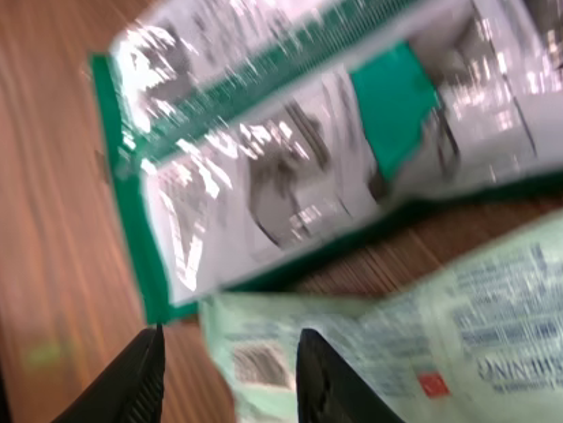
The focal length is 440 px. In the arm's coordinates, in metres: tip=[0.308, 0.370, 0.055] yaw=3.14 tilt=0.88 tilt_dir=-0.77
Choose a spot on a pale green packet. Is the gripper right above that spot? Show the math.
Pale green packet: at (517, 347)
Spot straight below the gripper: (349, 318)
Gap right in the image ~ 0.047 m
Gap up in the image ~ 0.000 m
Image right, in the arm's axes = (cos(yaw), sin(yaw)) = (cos(3.14), sin(3.14)) = (-1.000, 0.002)
Image up, in the arm's axes = (-sin(yaw), cos(yaw)) = (-0.002, -1.000)
Move = gap right * image right + gap up * image up = 0.047 * (-1.000, 0.002) + 0.000 * (-0.002, -1.000) = (-0.047, 0.000) m
Goal = tip + move = (0.308, 0.370) + (-0.047, 0.000) = (0.261, 0.370) m
Length of the move = sqrt((-0.047)**2 + 0.000**2) = 0.047 m
Lined up (within 0.02 m)? 0.047 >= 0.02, so no
